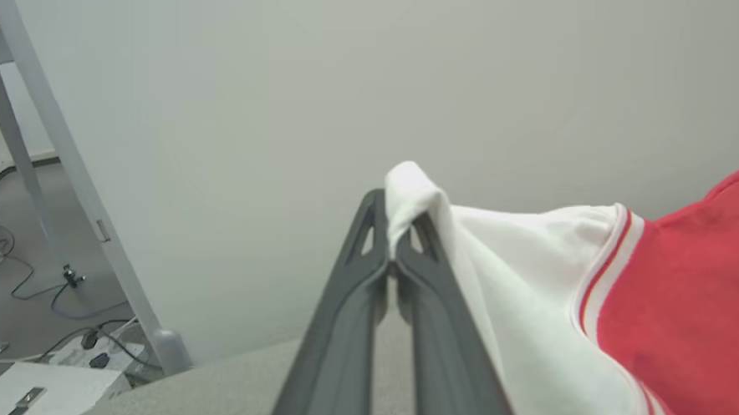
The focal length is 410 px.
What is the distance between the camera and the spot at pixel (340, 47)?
447 mm
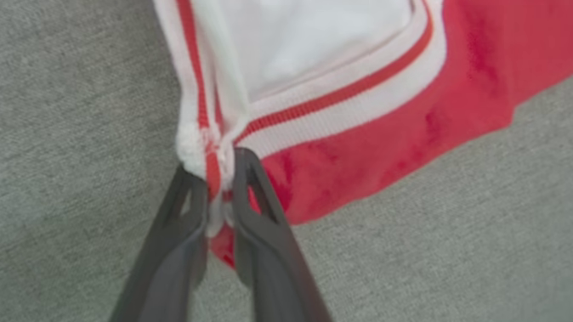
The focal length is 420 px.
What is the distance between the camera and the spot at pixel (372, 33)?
122 mm
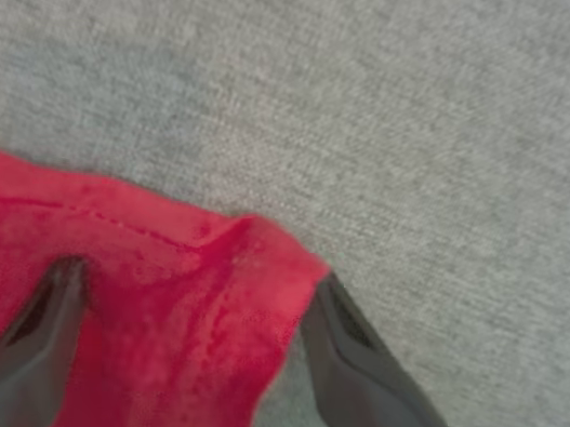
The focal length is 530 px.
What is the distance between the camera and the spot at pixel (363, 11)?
92 mm
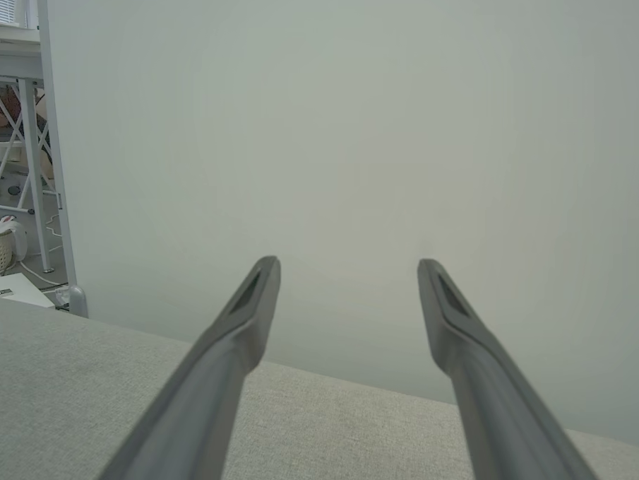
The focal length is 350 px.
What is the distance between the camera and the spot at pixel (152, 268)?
591 mm
